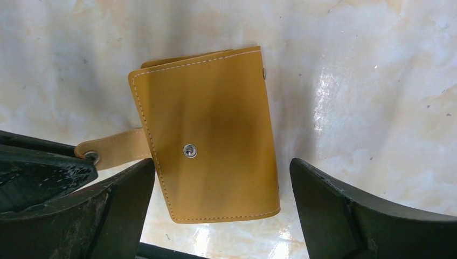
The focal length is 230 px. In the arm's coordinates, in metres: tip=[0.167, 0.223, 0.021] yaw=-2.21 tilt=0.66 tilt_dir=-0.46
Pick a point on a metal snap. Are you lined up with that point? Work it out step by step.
Metal snap: at (189, 150)
Where the gripper would land if lowered vertically: (222, 163)
Gap right in the image ≈ -0.019 m
Gap up in the image ≈ 0.010 m
Image right, in the arm's axes = (cos(yaw), sin(yaw)) = (cos(-2.21), sin(-2.21)) = (-0.597, -0.803)
Image up, in the arm's axes = (-sin(yaw), cos(yaw)) = (0.803, -0.597)
Move = gap right · image right + gap up · image up = -0.019 · (-0.597, -0.803) + 0.010 · (0.803, -0.597) = (0.019, 0.009) m
New position = tip + move = (0.167, 0.223) + (0.019, 0.009) = (0.186, 0.232) m
Length of the move = √(0.019² + 0.009²) = 0.021 m
Lined up (within 0.02 m)? 0.021 ≥ 0.02, so no
